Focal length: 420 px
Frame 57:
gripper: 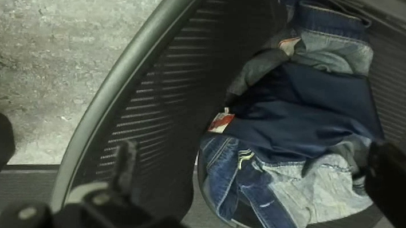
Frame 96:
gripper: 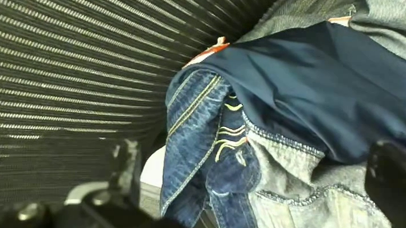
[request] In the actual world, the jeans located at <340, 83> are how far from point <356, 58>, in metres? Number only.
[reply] 0.099
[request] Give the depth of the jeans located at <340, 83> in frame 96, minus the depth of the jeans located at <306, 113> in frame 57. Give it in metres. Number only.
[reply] -0.285
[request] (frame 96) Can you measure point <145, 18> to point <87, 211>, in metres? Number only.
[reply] 0.261
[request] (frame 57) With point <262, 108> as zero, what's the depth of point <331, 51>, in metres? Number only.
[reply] 0.115
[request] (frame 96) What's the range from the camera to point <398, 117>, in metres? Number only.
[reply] 0.391
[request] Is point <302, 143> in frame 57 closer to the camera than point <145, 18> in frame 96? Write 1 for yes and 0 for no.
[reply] 0
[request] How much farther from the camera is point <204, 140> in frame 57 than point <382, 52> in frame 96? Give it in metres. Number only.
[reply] 0.241
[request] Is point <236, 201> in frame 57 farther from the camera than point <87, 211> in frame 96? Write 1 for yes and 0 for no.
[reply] 1
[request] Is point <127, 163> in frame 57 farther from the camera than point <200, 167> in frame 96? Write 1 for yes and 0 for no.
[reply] 0
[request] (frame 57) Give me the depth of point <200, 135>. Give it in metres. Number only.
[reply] 0.695
